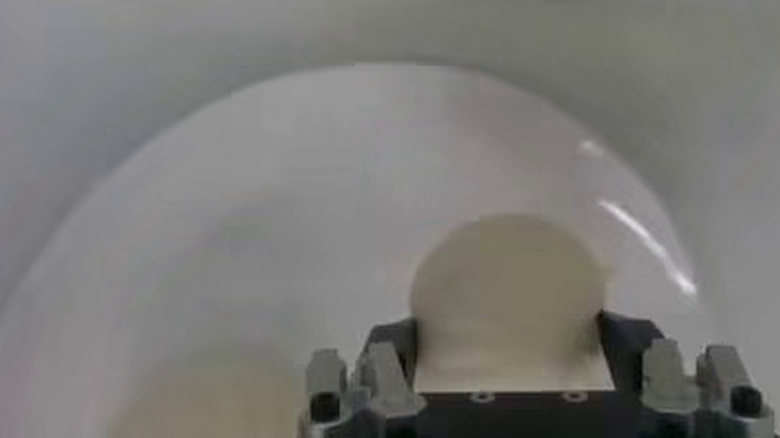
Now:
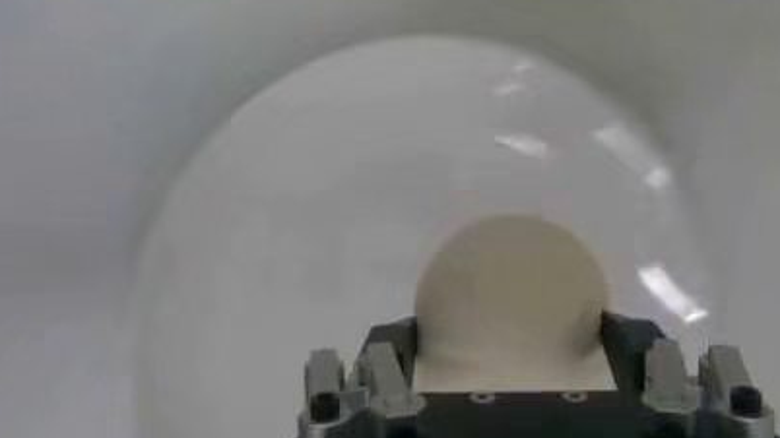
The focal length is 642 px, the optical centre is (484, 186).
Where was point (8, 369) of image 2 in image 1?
out of view
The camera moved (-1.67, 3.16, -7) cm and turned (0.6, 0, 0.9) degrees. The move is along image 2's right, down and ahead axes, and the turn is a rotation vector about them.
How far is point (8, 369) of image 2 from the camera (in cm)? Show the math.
In image 1: out of view, so can't triangulate
Depth by eye ≈ 29.9 cm
